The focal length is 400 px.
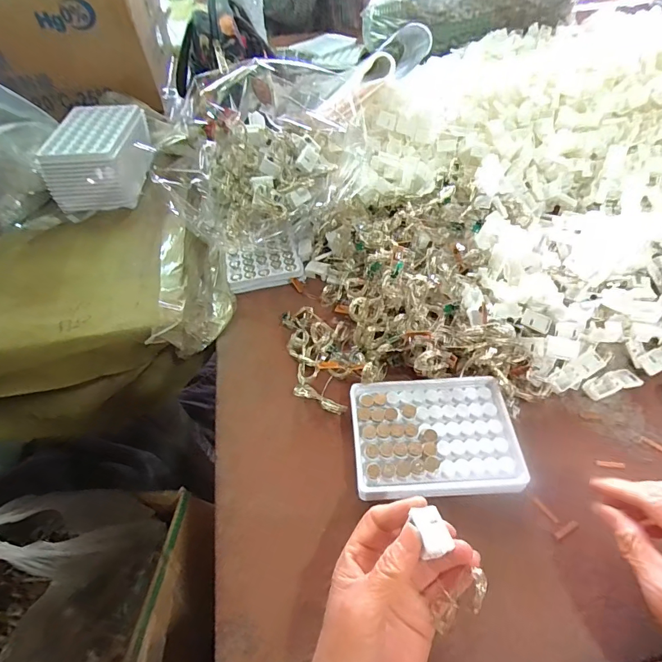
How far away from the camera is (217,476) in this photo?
344 mm

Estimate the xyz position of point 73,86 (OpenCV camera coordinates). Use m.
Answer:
(-0.445, -0.421, 0.696)

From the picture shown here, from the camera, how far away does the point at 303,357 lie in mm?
403

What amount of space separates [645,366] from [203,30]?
64.4cm

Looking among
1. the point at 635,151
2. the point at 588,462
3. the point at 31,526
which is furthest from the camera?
the point at 635,151

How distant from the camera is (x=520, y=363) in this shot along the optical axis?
38.4 cm

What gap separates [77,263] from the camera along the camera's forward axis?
0.480 meters

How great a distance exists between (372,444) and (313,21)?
47.73 inches

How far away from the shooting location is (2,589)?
512 millimetres

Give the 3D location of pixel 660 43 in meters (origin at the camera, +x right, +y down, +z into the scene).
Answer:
(0.475, -0.415, 0.583)

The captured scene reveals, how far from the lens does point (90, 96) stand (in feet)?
2.264

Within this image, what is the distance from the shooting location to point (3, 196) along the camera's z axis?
54.1cm

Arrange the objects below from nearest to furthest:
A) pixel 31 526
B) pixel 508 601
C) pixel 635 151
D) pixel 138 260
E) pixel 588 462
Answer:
1. pixel 508 601
2. pixel 588 462
3. pixel 31 526
4. pixel 138 260
5. pixel 635 151

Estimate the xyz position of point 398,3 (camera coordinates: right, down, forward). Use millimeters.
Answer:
(129, -621, 766)

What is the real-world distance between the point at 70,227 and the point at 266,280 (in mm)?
281

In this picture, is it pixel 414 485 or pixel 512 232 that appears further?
pixel 512 232

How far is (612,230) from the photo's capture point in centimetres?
46.9

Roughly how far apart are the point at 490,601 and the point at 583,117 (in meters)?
0.604

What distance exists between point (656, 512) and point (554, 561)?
84 millimetres

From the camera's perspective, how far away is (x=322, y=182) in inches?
19.77

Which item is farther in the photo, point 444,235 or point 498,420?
point 444,235

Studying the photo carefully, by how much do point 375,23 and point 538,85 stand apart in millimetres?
432
